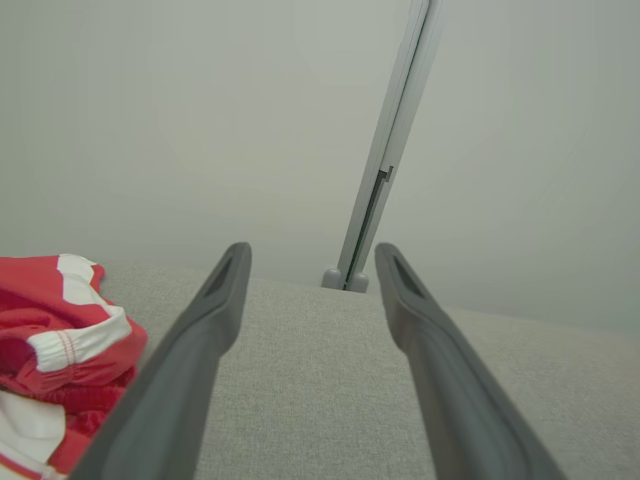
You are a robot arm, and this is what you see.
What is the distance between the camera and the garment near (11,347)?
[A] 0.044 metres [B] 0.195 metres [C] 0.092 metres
[B] 0.195 metres
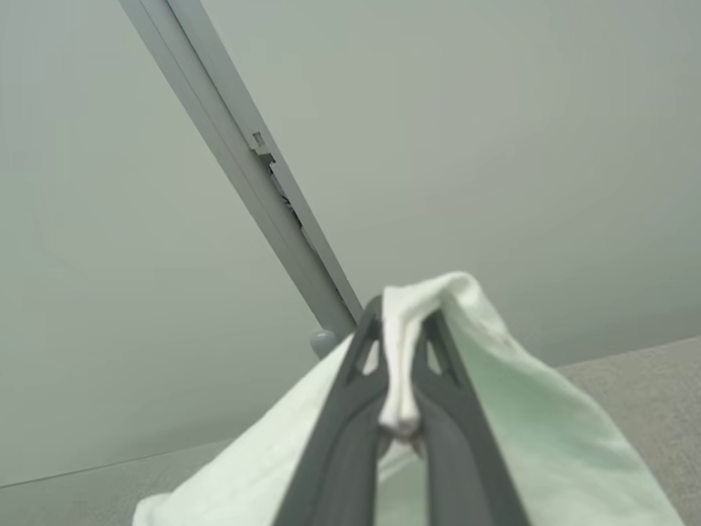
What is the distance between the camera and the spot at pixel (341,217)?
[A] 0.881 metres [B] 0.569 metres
[B] 0.569 metres
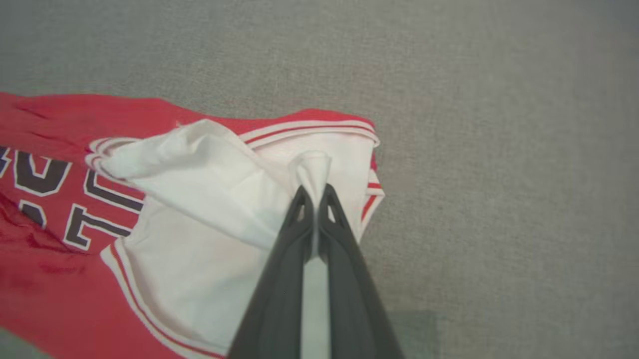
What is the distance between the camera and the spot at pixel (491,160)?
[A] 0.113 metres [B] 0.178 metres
[B] 0.178 metres
